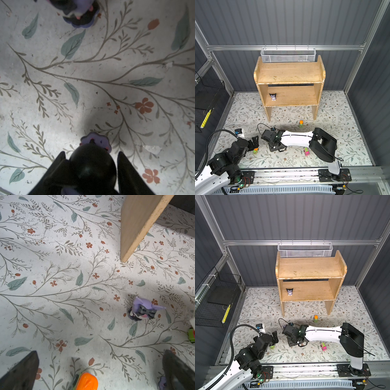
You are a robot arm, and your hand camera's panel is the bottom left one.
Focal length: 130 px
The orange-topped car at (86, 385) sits 9 centimeters from the gripper's fingertips.
